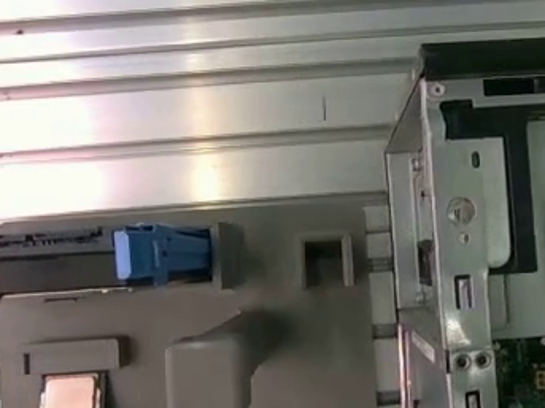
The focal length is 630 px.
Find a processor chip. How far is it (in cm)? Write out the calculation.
Pixel: (72, 397)
Endpoints: (40, 404), (100, 404)
Size in pixels = 100 − 40 = 60 px
True size ≈ 3.4 cm
Depth = focal length × true size ÷ size in pixels = 630 × 3.4 ÷ 60 = 35.7 cm
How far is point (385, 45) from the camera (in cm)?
38.5
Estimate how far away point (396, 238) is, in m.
0.37
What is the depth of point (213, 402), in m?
0.23
